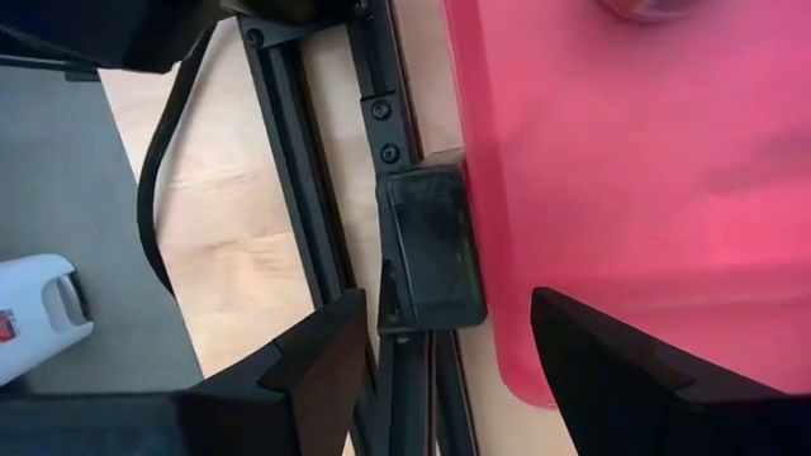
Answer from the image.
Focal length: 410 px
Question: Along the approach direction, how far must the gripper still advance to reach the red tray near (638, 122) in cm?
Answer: 9.7

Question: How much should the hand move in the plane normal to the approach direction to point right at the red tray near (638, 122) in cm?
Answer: right by 9.5, up by 3.9

